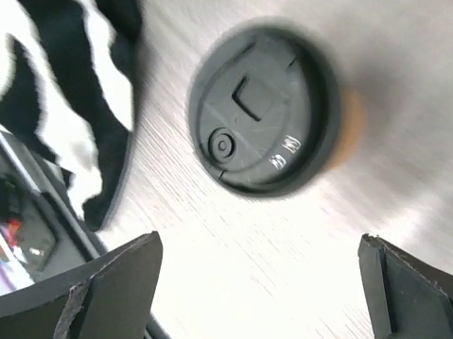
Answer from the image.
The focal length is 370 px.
Q: lateral offset of the black lid from the end effector's fingertips. (in m)
Answer: Right 0.001 metres
how far do the fingers have to go forward to get to the black lid
(in m)
Answer: 0.066 metres
